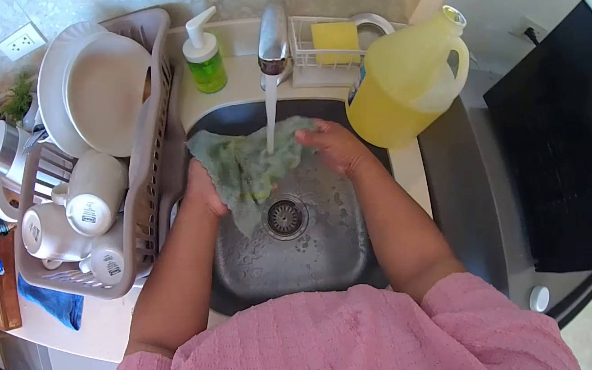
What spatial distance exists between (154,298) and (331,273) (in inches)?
17.21

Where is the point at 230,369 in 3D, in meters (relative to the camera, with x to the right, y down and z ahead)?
(-0.057, 0.159, 0.196)

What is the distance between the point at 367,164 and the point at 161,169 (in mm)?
328

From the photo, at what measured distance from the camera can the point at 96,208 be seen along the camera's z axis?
265 mm

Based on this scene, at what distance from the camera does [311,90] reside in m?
0.506

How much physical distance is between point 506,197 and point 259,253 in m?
0.524

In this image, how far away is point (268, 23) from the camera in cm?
23.2

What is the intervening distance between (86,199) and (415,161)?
530mm

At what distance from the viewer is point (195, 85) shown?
498mm

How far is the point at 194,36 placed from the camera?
361 millimetres

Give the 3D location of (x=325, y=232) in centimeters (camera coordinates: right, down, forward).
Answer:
(7.2, 11.5, 66.4)

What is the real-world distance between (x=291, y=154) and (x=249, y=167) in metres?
0.069

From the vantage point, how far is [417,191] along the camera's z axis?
1.570 ft

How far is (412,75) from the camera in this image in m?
0.311

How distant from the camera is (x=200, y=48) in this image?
38.3 cm

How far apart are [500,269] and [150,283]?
47.9 centimetres

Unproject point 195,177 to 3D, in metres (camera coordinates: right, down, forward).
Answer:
(-0.139, -0.012, 0.368)

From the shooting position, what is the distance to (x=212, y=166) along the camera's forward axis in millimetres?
387
